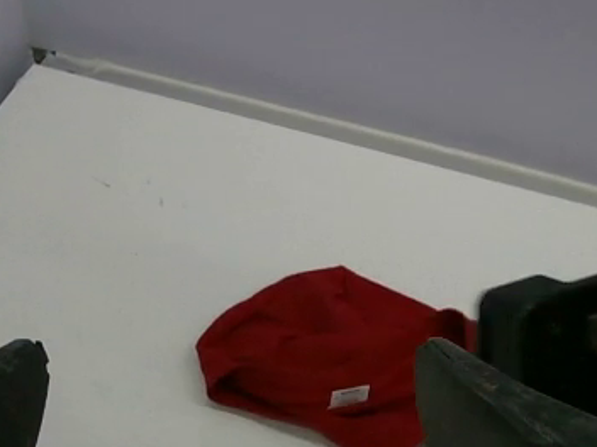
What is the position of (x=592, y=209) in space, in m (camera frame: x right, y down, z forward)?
(0.278, -0.012, 0.648)

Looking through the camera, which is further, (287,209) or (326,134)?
(326,134)

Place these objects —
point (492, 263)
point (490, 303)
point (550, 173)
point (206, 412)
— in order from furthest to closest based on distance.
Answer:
point (550, 173) > point (492, 263) > point (206, 412) > point (490, 303)

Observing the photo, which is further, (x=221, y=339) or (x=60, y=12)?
(x=60, y=12)

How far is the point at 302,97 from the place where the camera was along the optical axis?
2.227 feet

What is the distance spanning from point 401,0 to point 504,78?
119 mm

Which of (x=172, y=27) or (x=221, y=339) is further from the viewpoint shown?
(x=172, y=27)

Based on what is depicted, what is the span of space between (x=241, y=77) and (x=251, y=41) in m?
0.043

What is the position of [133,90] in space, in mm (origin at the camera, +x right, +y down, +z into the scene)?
(-164, -131, 660)

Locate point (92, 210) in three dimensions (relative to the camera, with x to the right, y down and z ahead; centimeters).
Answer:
(-17.2, -1.0, 54.7)

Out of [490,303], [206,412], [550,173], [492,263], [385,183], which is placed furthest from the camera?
[550,173]

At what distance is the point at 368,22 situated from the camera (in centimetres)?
60.8

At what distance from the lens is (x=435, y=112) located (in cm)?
66.0

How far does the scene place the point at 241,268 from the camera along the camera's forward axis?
0.531 metres

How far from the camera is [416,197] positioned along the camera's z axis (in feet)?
2.033

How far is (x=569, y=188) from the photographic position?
672 mm

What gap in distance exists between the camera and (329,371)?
448 mm

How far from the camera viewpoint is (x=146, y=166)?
1.939 ft

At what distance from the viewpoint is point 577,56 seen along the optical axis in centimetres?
59.2

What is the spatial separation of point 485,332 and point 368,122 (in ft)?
1.749

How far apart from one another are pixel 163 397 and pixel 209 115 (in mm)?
306

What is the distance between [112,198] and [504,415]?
0.500 m

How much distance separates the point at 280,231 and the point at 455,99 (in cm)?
21.9
